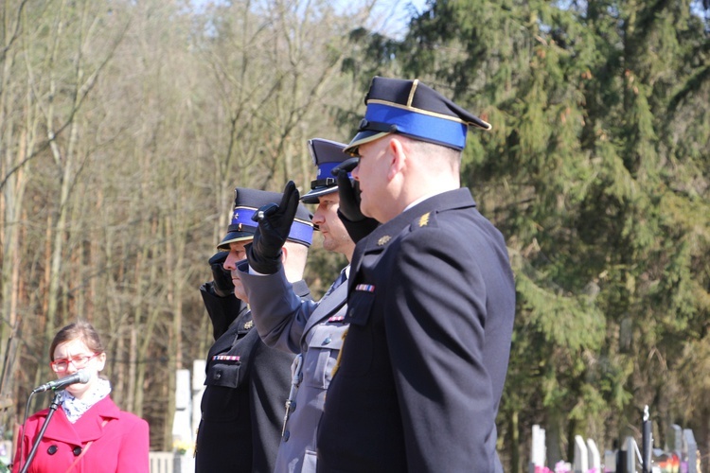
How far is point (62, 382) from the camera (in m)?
5.973
